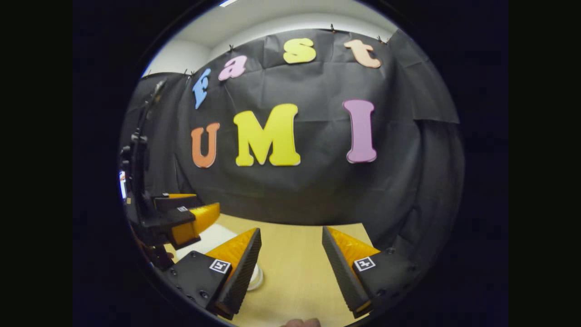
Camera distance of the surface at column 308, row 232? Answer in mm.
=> 673 millimetres
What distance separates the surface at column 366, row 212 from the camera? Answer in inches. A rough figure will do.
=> 27 inches
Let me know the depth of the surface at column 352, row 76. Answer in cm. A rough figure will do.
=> 59 centimetres
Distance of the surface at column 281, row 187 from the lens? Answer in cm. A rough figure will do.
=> 72 centimetres
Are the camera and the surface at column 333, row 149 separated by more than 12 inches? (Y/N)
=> Y
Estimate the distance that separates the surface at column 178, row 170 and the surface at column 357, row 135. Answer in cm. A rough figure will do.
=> 147 centimetres
